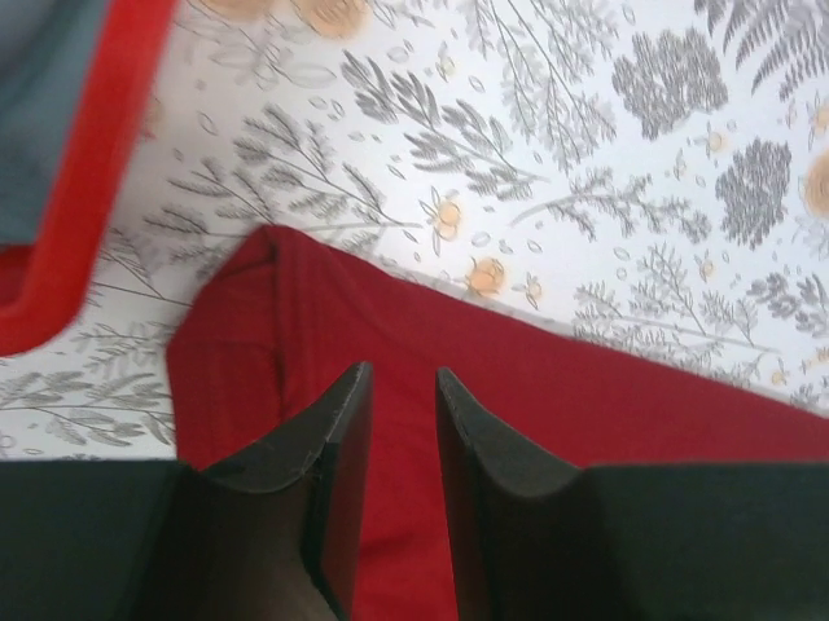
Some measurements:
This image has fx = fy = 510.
If the red cloth located at (294, 309) stays put, which way does the red plastic basket located at (44, 277) go to reach it, right or left?
a: right
b: left
-> a: right
Judging by depth from the camera, is the red cloth located at (294, 309) closer or farther than the red plastic basket located at (44, 277)?
a: farther
b: closer
-> a: farther
